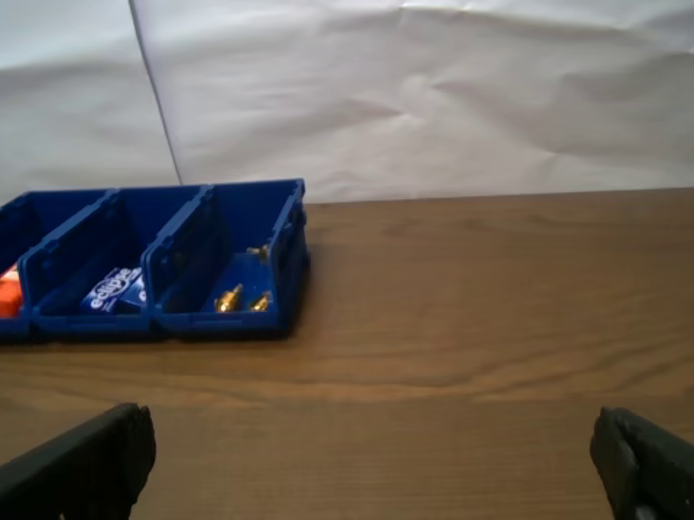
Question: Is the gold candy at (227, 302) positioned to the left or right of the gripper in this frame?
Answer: left

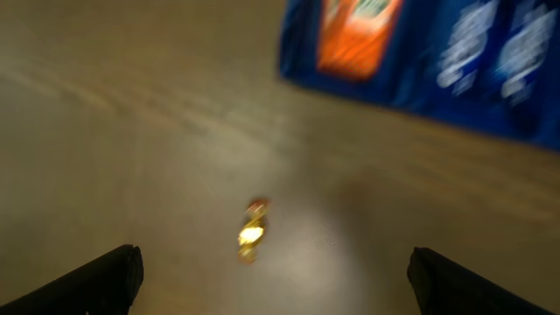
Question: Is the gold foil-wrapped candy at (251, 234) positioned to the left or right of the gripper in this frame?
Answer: left

